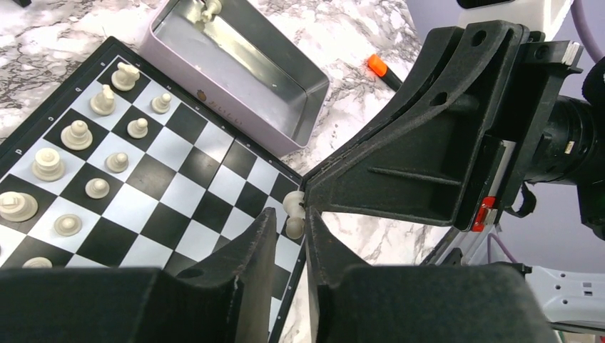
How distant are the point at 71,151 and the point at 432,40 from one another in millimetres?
268

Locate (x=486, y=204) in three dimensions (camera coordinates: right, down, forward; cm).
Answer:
(9.1, 1.5, 15.4)

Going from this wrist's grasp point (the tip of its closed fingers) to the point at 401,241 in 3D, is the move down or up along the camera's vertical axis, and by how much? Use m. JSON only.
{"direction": "down", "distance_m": 0.090}

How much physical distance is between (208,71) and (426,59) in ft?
0.82

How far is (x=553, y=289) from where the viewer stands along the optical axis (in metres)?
0.41

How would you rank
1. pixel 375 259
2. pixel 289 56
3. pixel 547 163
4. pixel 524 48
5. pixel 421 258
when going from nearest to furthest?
pixel 524 48 → pixel 547 163 → pixel 289 56 → pixel 375 259 → pixel 421 258

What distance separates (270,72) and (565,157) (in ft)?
1.05

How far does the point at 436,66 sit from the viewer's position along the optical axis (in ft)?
0.53

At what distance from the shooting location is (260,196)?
13.33 inches

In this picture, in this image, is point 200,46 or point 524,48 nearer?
point 524,48

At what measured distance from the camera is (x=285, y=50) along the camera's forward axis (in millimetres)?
379

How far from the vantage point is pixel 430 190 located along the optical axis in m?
0.17

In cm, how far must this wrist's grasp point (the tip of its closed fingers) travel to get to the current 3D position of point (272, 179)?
20.5

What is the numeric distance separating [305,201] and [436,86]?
86mm

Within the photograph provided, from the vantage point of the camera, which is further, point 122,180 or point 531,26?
point 122,180

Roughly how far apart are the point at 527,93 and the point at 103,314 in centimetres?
17.5

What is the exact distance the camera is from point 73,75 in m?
0.25

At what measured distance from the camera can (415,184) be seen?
16.4 centimetres

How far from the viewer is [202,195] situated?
0.30 m

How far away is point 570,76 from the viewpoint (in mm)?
565

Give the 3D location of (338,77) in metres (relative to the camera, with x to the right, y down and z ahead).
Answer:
(0.052, -0.153, 0.485)

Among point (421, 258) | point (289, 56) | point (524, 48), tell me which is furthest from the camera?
point (421, 258)

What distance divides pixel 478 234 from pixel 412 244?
0.830 feet

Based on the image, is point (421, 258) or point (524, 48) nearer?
point (524, 48)

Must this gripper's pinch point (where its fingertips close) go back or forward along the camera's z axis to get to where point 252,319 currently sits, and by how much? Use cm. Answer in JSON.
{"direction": "back", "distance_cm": 7.7}

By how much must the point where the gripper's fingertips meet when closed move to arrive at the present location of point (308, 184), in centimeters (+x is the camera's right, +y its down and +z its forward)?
(0.9, -1.4, 0.2)

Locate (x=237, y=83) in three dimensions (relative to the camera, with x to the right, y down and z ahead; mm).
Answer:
(-79, -108, 364)
